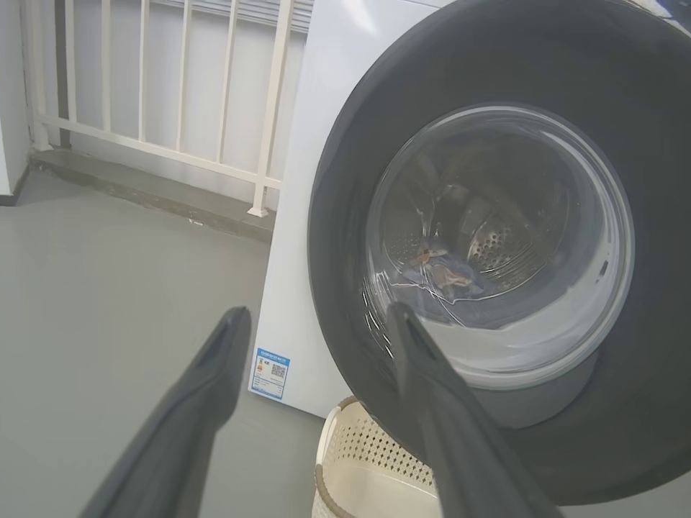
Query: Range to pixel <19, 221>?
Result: About 107.2 centimetres.
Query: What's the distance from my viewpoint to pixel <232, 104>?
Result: Roughly 119.0 centimetres.
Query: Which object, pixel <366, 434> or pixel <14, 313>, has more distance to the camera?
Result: pixel <14, 313>
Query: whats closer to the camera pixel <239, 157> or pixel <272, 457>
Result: Pixel <272, 457> sits closer.
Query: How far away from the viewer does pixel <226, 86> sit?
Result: 113.6 centimetres.
